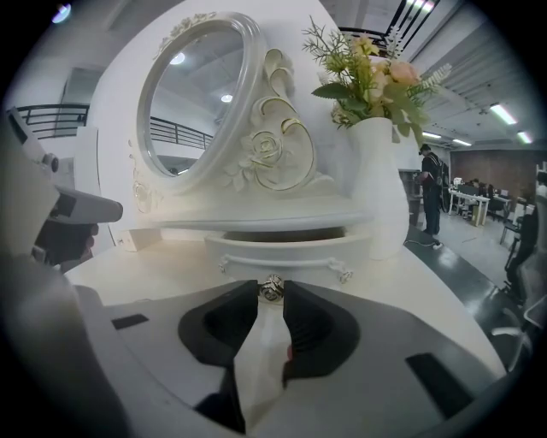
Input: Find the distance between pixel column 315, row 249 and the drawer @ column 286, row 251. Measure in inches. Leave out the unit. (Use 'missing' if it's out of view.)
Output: 1.0
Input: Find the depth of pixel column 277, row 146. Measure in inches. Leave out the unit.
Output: 8.1
